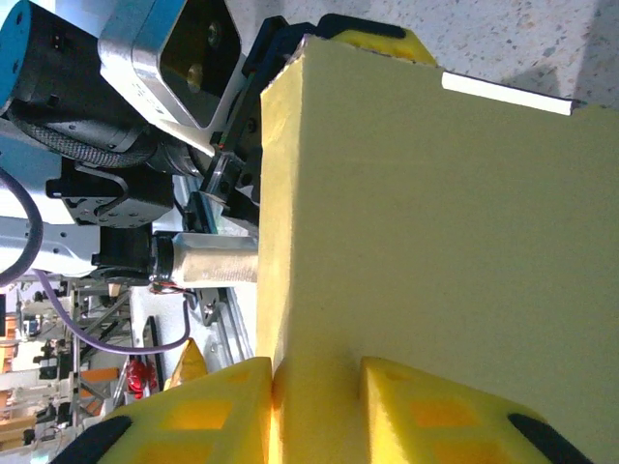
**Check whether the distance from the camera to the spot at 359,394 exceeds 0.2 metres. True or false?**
False.

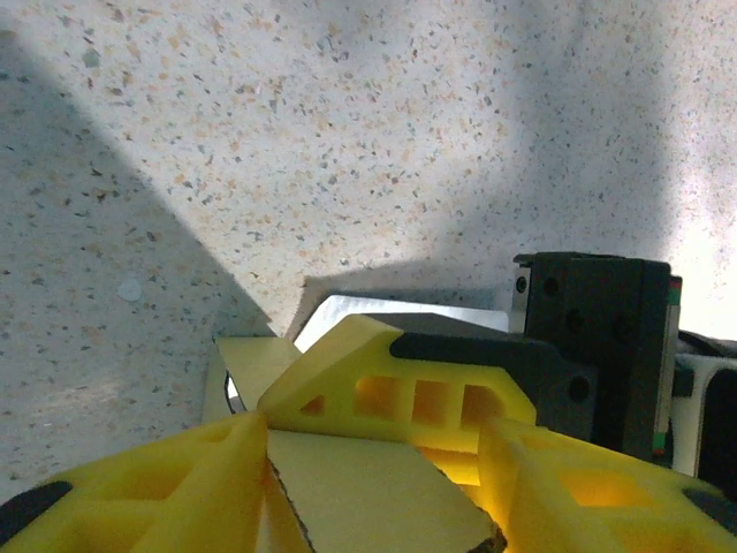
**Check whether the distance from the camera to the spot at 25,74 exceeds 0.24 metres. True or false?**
False.

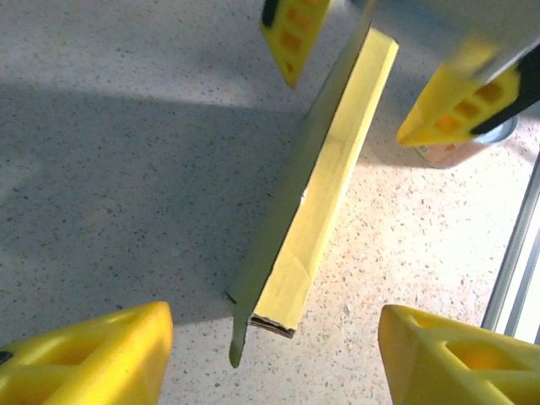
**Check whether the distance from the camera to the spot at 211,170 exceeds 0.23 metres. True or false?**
True.

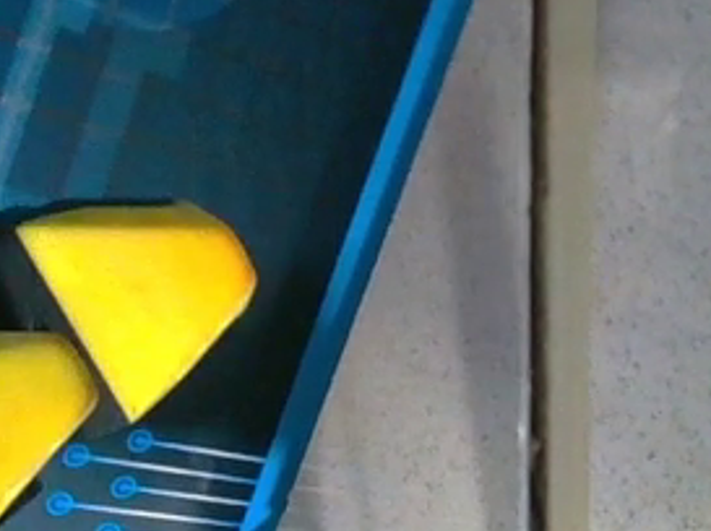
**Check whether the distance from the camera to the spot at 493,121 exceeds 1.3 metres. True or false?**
False.

